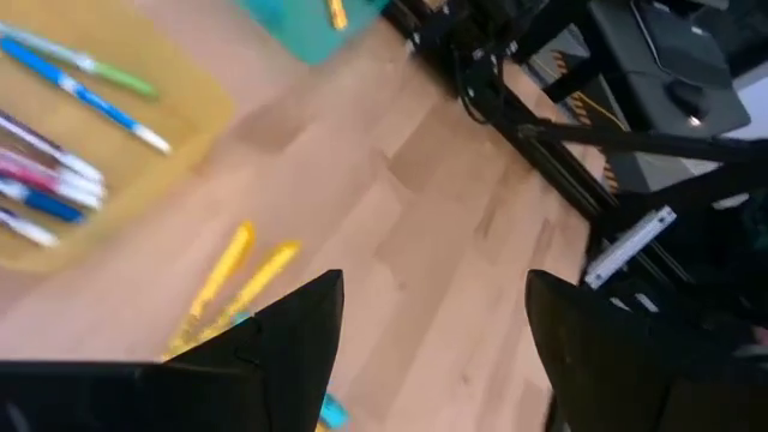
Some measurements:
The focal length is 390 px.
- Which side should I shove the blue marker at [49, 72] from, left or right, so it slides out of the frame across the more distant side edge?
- Left
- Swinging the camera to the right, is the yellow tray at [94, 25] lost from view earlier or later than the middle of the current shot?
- Earlier
